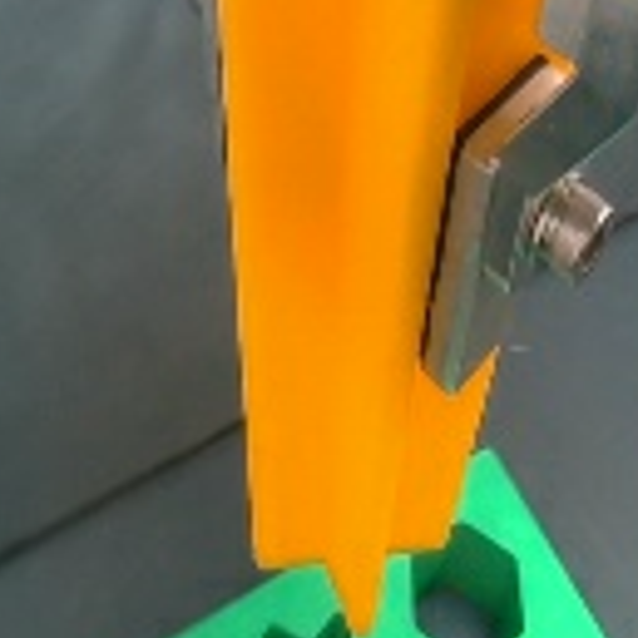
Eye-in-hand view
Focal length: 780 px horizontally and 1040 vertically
- Need to know if the surface at [61, 56] is further from the camera than the surface at [403, 22]. (yes/no)
- yes
- Which one is closer up, the surface at [541, 561] or the surface at [427, 269]? Answer in a sentence.
- Pretty sure it's the surface at [427, 269].
- So which is further, the surface at [319, 304] or the surface at [140, 32]? Tell me briefly.
- the surface at [140, 32]
- From where this photo was taken, how far away is the surface at [81, 571]? In m, please. Tell me briefly.
- Depth: 0.393 m.
